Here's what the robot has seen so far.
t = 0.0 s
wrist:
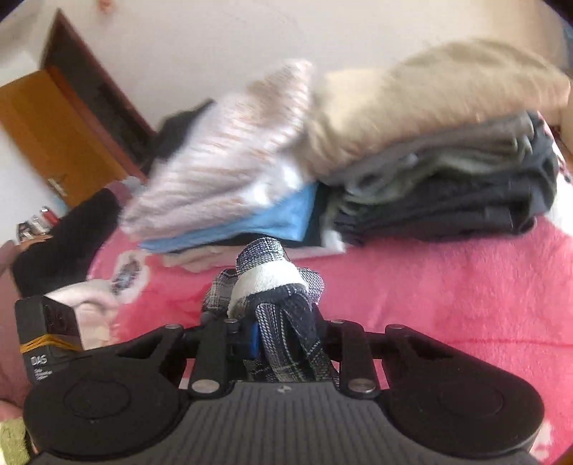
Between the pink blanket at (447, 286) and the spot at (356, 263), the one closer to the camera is the pink blanket at (447, 286).
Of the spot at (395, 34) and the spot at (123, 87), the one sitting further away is the spot at (123, 87).
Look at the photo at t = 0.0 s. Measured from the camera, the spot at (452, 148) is 159 mm away.
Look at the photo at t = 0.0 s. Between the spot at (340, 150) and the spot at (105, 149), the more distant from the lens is the spot at (105, 149).
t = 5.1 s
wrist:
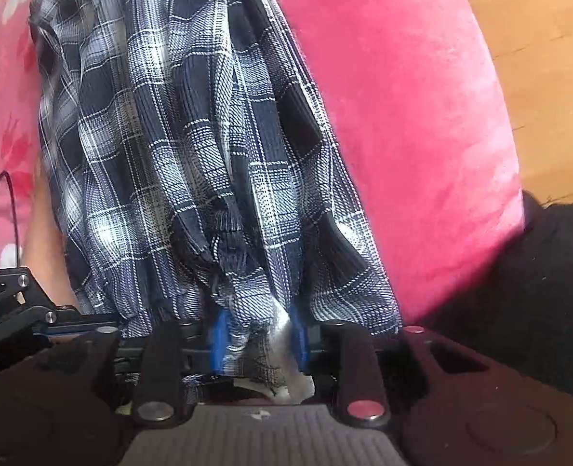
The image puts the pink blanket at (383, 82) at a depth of 156 mm.
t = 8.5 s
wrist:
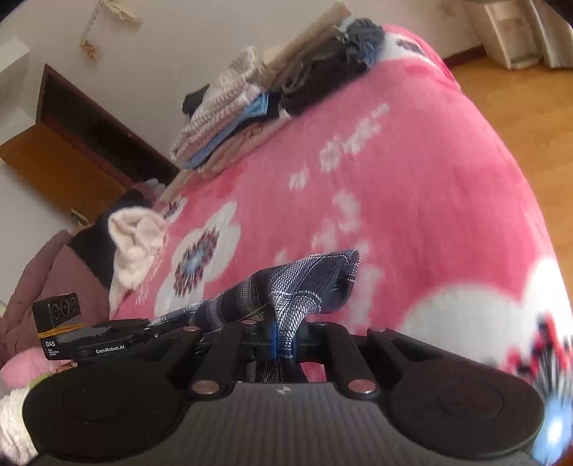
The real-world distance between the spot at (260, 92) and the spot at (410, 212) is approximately 406 mm.
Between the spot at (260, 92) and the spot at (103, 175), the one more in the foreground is the spot at (260, 92).
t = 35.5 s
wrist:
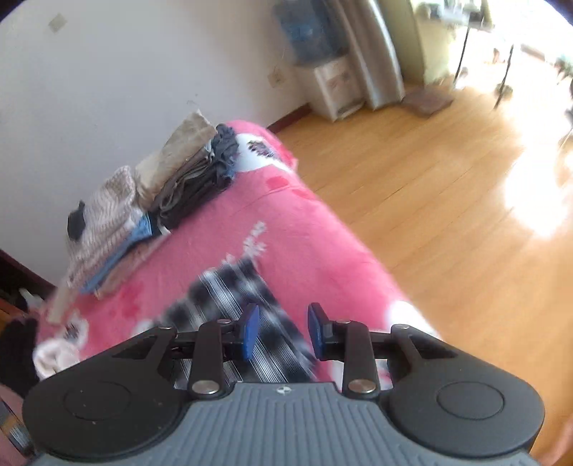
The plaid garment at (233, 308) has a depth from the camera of 383 mm.
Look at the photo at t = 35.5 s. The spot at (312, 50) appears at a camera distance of 1016 mm.
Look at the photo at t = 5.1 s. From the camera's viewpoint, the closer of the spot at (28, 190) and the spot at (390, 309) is the spot at (390, 309).
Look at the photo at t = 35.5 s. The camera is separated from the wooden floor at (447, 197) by 869 mm.
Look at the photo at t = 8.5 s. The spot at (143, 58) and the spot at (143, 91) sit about 255 mm from each other.
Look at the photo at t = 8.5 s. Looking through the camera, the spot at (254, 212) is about 377 mm away.
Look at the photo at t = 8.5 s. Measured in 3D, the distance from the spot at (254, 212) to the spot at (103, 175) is 2493 mm.
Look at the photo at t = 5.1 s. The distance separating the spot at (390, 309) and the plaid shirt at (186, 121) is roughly 129 mm.
